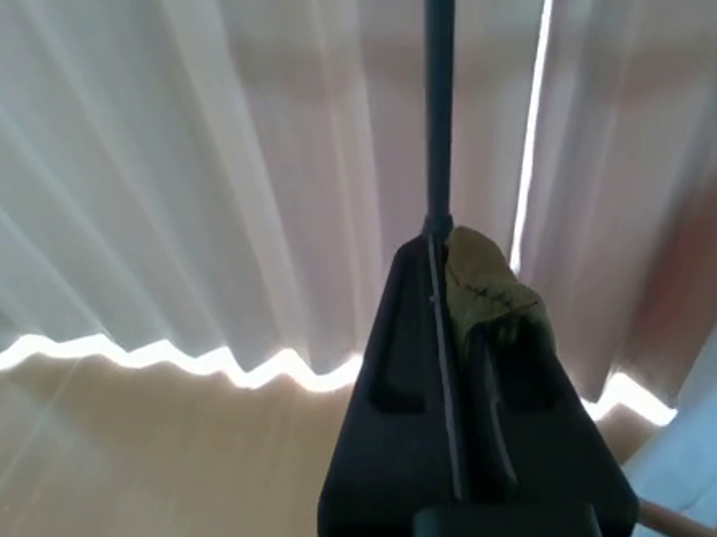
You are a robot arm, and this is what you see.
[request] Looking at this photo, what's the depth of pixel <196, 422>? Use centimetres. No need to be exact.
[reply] 126 centimetres
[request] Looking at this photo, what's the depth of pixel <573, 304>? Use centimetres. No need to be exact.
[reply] 82 centimetres
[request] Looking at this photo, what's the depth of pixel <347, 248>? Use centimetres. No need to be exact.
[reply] 85 centimetres
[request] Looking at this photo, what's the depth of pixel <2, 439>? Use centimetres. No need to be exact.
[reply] 131 centimetres
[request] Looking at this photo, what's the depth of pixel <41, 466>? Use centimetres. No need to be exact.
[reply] 125 centimetres
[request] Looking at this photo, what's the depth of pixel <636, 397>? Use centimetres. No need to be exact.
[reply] 104 centimetres
